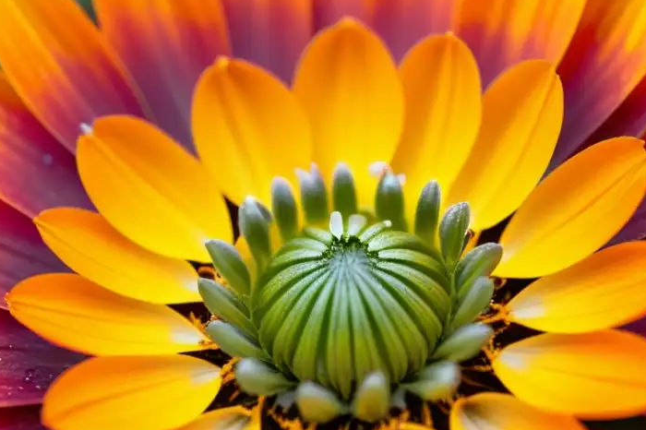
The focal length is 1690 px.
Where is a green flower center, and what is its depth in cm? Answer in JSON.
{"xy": [351, 298], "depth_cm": 12.8}
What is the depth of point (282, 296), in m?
0.131
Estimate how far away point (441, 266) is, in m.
0.134
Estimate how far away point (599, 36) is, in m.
0.134
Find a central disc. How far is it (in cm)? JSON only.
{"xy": [351, 304], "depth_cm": 12.8}
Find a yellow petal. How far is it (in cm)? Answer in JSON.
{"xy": [47, 45], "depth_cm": 13.7}
